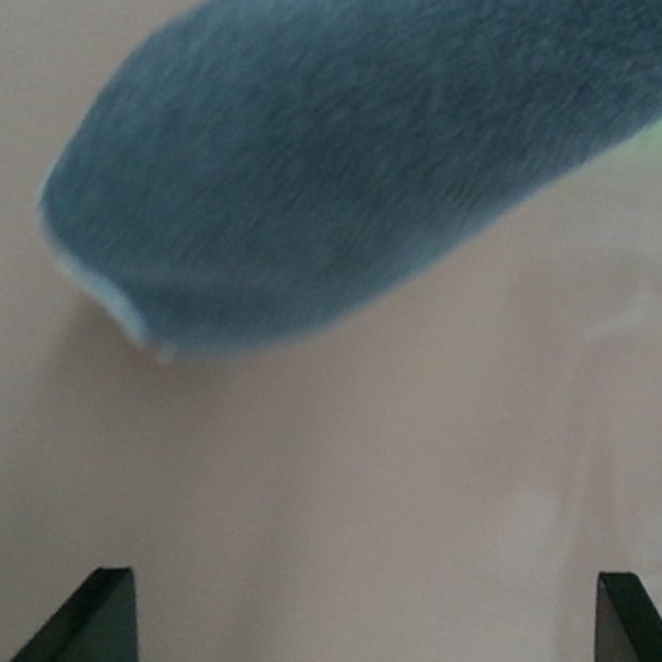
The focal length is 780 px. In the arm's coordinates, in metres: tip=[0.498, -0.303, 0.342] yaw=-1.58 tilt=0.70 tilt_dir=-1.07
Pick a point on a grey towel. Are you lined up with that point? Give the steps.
Grey towel: at (536, 103)
Where the gripper would land if lowered straight down: (35, 523)
Offset right in the image ~ 0.046 m
Offset up in the image ~ 0.119 m
Image right, in the arm's axes = (cos(yaw), sin(yaw)) = (cos(-1.58), sin(-1.58)) = (-0.009, -1.000)
Image up, in the arm's axes = (-sin(yaw), cos(yaw)) = (1.000, -0.009)
Move = offset right * image right + offset up * image up = 0.046 * (-0.009, -1.000) + 0.119 * (1.000, -0.009) = (0.119, -0.047) m
New position = tip + move = (0.498, -0.303) + (0.119, -0.047) = (0.617, -0.350) m
Distance to move = sqrt(0.119**2 + (-0.047)**2) = 0.128 m
Lined up (within 0.02 m)? 0.128 >= 0.02, so no
